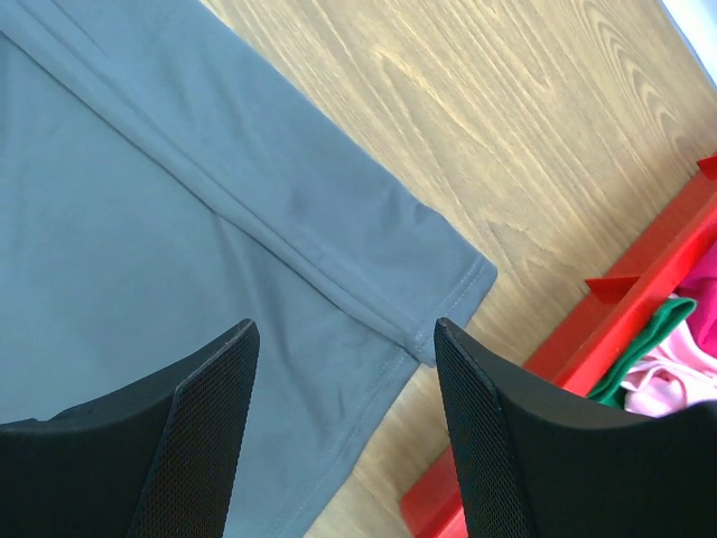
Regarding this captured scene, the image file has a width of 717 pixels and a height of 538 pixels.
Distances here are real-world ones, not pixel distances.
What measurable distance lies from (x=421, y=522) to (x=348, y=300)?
5.16 inches

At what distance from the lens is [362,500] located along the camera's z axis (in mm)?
275

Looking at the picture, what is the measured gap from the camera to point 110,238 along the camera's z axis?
0.248 meters

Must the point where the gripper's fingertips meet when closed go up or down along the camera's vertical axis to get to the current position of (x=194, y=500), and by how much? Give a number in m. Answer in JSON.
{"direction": "down", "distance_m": 0.030}

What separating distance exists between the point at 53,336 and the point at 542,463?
26.3 centimetres

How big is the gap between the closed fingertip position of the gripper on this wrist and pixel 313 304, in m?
0.126

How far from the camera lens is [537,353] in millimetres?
303

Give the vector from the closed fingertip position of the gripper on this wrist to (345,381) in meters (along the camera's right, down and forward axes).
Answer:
(-0.004, 0.049, 0.126)

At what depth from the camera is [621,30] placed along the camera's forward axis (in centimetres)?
34.7

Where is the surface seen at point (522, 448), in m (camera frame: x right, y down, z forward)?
(0.026, 0.028, 0.070)

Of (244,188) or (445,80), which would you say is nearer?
(244,188)

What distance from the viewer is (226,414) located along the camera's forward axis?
11.6 centimetres

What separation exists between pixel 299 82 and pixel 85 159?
0.442 feet

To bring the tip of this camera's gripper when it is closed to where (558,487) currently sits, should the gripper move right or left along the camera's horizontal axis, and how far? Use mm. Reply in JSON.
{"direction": "right", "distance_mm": 33}

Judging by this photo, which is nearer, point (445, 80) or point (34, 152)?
point (34, 152)

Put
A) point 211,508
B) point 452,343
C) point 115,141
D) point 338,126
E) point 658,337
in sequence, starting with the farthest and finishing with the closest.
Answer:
point 338,126 → point 115,141 → point 658,337 → point 452,343 → point 211,508

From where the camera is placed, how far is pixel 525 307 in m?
0.311

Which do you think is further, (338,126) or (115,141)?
(338,126)

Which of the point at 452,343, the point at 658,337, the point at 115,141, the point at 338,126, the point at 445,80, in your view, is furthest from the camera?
the point at 445,80

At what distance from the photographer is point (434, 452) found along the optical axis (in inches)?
11.34

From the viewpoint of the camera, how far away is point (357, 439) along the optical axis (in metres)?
0.274

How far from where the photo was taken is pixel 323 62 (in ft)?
0.937

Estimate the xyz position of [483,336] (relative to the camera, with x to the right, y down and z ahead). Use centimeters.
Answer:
(8.4, 4.5, 30.2)

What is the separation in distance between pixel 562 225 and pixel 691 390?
141mm

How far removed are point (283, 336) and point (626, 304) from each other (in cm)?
19.9

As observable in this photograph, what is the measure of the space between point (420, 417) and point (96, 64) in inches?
11.40

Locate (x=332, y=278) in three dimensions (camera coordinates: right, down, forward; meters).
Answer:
(-0.018, 0.004, 0.275)
